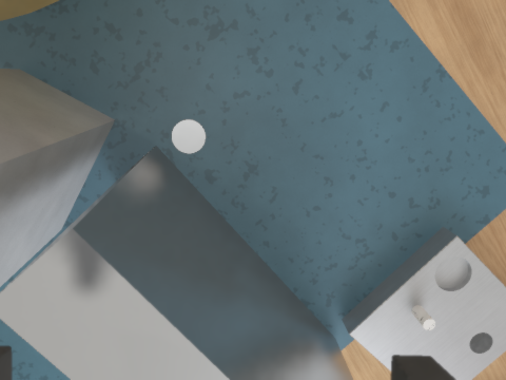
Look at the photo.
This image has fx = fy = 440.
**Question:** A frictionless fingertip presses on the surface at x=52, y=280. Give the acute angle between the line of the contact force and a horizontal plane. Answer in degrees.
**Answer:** 90

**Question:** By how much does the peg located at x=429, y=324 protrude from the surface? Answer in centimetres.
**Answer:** 2

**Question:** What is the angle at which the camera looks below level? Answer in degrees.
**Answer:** 75

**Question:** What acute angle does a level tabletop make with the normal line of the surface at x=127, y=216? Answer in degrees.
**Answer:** 0

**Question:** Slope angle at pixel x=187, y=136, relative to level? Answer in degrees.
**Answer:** 0

